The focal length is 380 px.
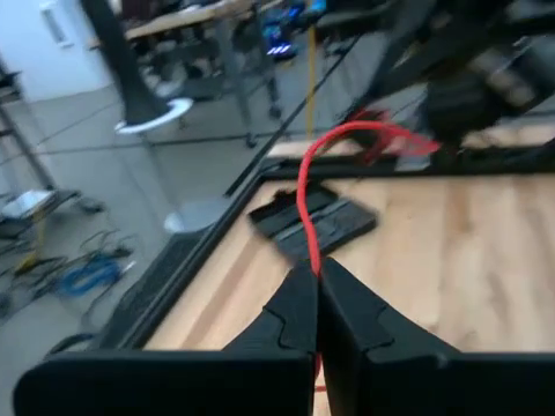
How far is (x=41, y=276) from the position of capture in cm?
213.8

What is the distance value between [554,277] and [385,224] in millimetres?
228

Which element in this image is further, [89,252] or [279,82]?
[279,82]

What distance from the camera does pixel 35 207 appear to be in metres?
2.521

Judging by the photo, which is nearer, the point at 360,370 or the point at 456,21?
the point at 360,370

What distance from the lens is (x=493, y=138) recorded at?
70.9 centimetres

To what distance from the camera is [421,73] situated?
25.8cm

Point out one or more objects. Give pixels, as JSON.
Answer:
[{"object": "red wire", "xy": [315, 257]}]

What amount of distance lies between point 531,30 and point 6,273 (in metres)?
2.757

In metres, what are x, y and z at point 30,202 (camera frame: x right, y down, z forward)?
(-1.701, -0.036, 2.584)

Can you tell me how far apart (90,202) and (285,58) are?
2716 mm

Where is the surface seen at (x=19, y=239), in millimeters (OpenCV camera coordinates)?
(-1698, 209, 2461)

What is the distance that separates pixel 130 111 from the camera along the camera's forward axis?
185.5cm

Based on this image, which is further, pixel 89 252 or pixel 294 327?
pixel 89 252

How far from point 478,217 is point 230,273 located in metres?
0.382

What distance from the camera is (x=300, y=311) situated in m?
0.071

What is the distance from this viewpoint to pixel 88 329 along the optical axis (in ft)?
5.553

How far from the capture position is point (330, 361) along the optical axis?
0.278 feet
